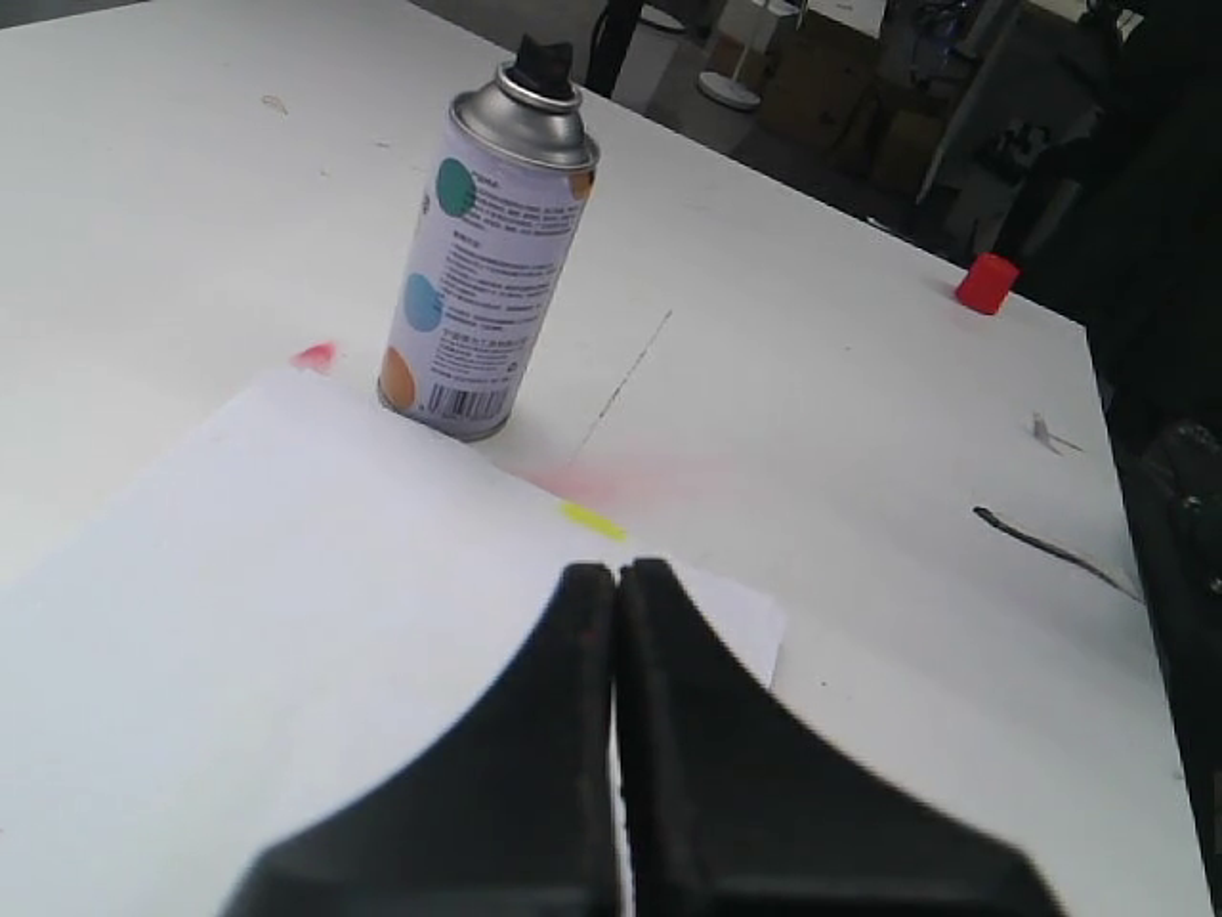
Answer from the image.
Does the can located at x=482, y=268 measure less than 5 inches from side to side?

Yes

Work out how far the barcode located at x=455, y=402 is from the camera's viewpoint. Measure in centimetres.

~38.9 centimetres

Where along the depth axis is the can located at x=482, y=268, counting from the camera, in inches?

~13.9 inches

